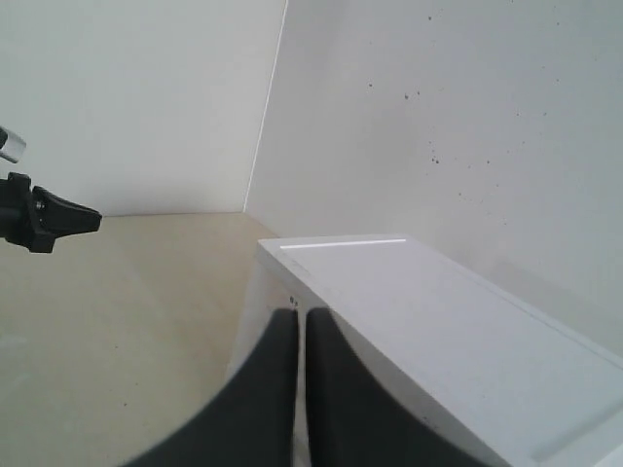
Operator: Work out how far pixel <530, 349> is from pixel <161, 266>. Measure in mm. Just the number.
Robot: 677
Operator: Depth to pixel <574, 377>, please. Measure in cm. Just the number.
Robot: 42.9
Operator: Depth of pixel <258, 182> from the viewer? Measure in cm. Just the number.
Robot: 124.4
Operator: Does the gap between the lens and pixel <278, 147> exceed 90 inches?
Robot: no
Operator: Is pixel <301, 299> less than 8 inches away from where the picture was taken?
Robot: no
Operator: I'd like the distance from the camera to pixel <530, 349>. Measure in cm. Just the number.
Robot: 45.4
